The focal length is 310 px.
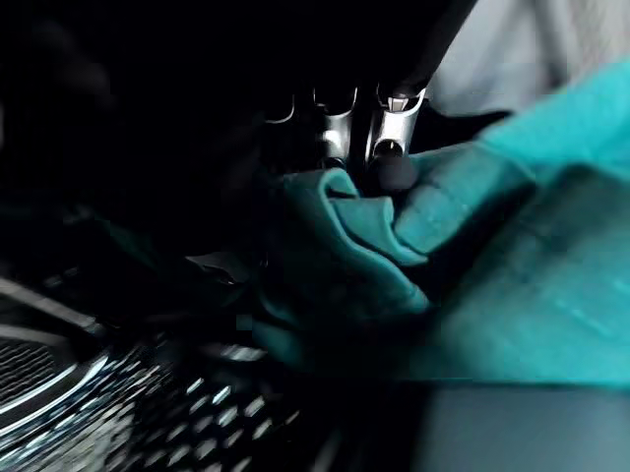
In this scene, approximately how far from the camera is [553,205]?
0.060m

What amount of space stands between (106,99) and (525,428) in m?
0.094

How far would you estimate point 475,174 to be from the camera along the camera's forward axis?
62mm

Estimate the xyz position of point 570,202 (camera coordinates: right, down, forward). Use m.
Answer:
(0.053, -0.010, 0.060)

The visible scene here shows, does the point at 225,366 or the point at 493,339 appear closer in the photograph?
the point at 493,339

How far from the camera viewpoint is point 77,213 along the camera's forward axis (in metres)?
0.086

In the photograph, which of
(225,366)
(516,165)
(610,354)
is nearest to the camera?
(610,354)

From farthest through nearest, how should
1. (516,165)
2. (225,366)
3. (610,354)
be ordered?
(225,366) > (516,165) > (610,354)

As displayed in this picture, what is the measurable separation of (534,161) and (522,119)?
0.020 m

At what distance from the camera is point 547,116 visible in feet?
0.249

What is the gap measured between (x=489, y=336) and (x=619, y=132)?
0.053 meters

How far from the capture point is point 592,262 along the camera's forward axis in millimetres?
60

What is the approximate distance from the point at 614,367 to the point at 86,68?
91 mm

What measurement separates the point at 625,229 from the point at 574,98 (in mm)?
43

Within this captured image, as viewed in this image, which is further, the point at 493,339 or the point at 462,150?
the point at 462,150

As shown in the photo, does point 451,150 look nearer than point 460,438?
No

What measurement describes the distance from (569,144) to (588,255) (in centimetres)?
2.7

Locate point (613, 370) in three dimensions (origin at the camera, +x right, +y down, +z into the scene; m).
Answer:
(0.045, 0.017, 0.044)

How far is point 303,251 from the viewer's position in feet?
0.209

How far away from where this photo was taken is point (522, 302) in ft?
0.161

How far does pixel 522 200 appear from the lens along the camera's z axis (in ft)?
0.198

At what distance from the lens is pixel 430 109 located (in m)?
0.112

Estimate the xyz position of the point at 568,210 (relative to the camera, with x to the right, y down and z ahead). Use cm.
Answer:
(5.2, -0.8, 6.0)
